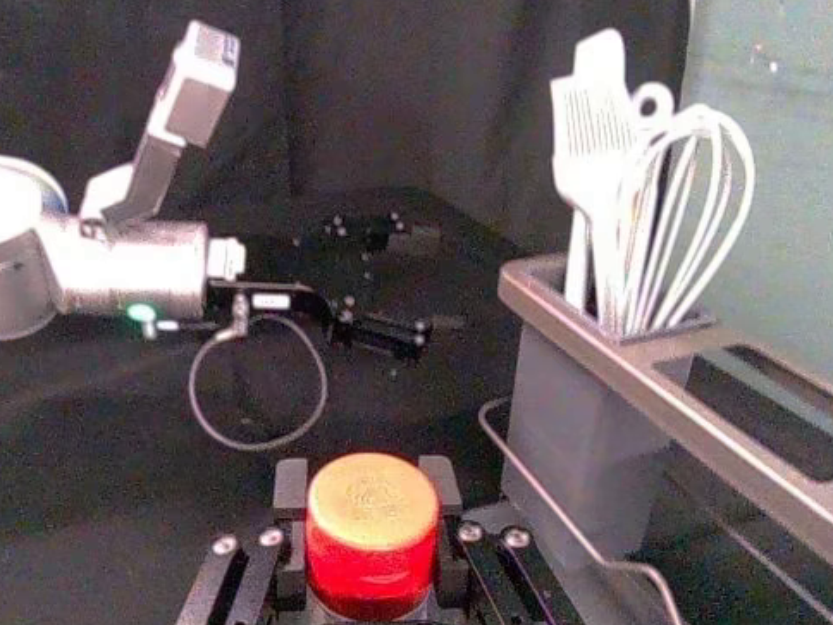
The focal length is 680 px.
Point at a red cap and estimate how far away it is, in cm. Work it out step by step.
Position in the image: (374, 507)
Opposite edges: (307, 536), (436, 536)
Apparent size = 436 - 307 = 129 px
Actual size ≈ 2.5 cm
Distance = focal length · actual size / apparent size = 680 · 2.5 / 129 = 13.2 cm
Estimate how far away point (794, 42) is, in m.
0.71
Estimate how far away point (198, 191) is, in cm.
81.1
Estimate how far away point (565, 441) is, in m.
0.29
